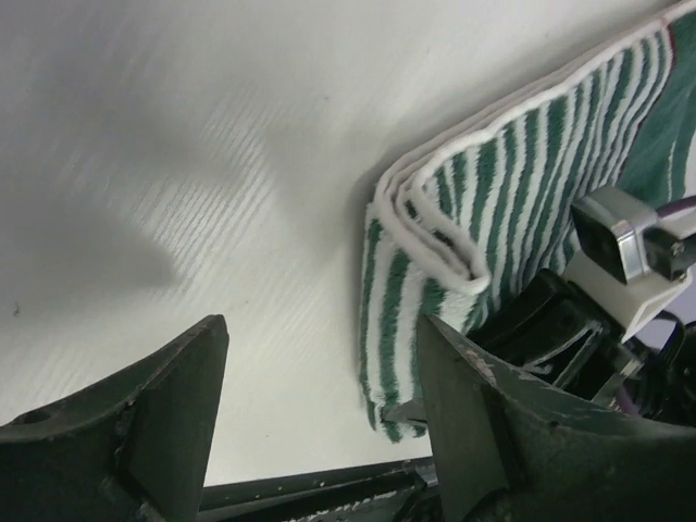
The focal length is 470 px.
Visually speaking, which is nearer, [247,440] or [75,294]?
[75,294]

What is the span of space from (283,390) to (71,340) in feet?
0.374

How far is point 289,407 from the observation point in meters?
0.240

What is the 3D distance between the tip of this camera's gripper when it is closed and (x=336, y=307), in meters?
0.071

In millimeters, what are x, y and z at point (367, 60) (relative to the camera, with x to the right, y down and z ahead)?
(6, -65, 154)

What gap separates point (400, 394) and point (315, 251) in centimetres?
12.0

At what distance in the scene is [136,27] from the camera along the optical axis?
0.103 metres

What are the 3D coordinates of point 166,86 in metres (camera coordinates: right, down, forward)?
(-0.045, -0.043, 0.115)

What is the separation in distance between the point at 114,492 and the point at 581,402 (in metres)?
0.078

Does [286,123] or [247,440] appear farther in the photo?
[247,440]

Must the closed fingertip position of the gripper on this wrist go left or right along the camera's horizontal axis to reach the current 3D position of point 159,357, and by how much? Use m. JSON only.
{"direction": "left", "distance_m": 0.033}

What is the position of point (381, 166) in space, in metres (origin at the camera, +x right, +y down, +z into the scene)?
(0.013, -0.037, 0.187)

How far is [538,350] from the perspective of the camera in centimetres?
26.0

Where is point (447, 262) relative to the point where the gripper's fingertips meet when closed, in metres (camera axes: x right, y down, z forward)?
(0.043, -0.018, 0.015)

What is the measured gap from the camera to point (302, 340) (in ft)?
0.709

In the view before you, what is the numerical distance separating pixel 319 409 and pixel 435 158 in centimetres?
15.5

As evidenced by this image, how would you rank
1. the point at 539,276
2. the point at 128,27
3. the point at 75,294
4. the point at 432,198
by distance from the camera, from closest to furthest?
the point at 128,27 → the point at 75,294 → the point at 432,198 → the point at 539,276

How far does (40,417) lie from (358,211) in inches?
5.53

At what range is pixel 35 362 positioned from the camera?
0.129m

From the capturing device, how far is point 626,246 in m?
0.240

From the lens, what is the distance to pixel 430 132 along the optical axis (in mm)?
196

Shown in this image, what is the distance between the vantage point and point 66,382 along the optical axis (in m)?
0.140

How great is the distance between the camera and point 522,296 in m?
0.287

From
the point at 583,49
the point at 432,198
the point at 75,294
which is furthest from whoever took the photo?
the point at 583,49

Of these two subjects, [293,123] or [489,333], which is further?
[489,333]

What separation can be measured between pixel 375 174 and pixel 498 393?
119 millimetres

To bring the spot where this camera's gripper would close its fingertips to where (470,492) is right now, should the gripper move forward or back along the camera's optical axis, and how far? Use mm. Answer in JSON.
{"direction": "back", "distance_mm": 55}
